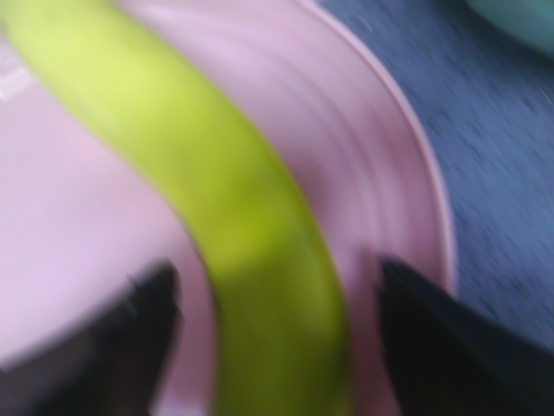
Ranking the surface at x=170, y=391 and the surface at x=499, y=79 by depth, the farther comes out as the surface at x=499, y=79.
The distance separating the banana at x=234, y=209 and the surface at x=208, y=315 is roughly 4 cm.
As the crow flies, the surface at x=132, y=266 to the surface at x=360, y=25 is 13 cm.
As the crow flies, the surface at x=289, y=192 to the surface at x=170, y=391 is 7 cm.
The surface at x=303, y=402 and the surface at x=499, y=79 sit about 14 cm from each other.
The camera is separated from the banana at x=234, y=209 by 13 cm.
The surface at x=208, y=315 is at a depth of 14 cm.
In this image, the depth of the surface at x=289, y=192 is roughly 14 cm.
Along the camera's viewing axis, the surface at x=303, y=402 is 12 cm out.
